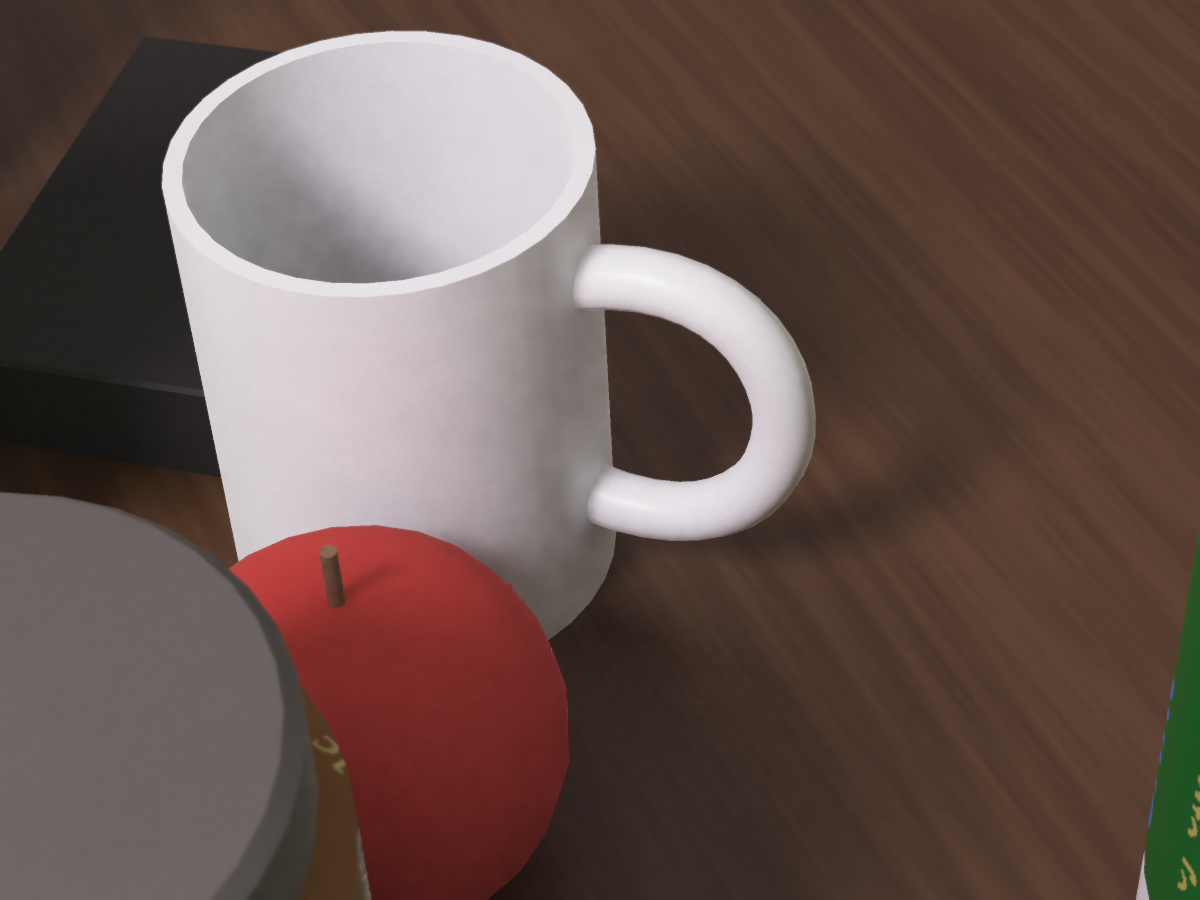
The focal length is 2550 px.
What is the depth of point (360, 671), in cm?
35.0
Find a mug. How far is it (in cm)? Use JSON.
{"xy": [456, 353], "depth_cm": 37.6}
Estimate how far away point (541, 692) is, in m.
0.365
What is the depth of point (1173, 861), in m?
0.352
